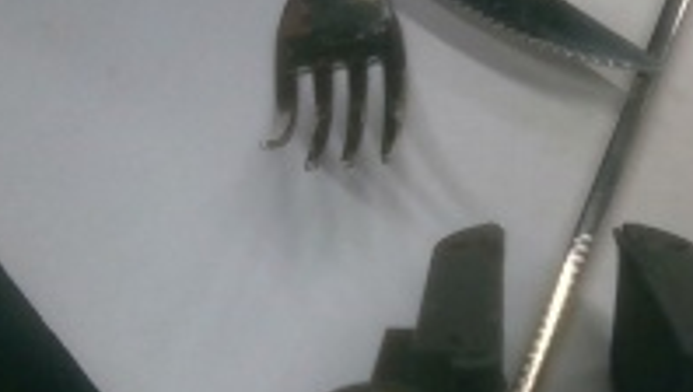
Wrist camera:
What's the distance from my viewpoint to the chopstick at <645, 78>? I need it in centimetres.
13.3
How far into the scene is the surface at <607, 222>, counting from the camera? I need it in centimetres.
11.9
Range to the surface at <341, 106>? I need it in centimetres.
14.2
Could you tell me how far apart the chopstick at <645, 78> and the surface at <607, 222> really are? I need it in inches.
1.3
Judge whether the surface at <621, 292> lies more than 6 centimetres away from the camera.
yes
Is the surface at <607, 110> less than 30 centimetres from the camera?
yes
